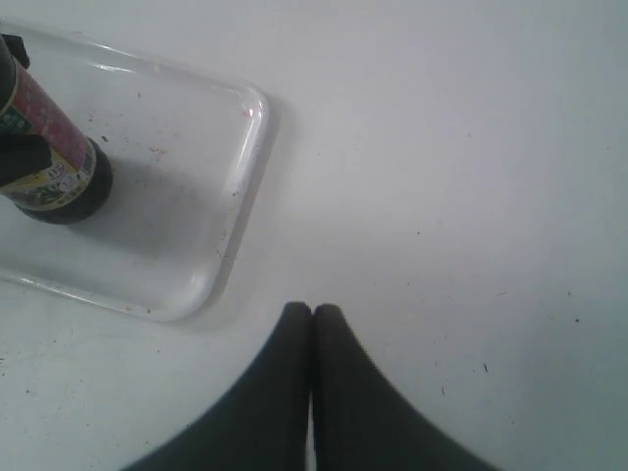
Input: Depth difference? the point at (429, 370) vs. the point at (415, 454). Answer in centimeters. Roughly is fine.
Output: 27 cm
Input: Based on this photo, what's the distance between the point at (415, 454) and the point at (570, 215) in centimeters? Roughly is fine.
Output: 36 cm
Input: Need depth of the point at (459, 279) from the camera. Answer in centimeters. Roughly is fine.
Output: 35 cm
Input: Tell me if the point at (570, 215) is nearer to the camera than 25 cm. (Y/N)
Output: N
Input: Depth reading at the point at (477, 234) in centimeters? Roughly is fine.
Output: 36 cm
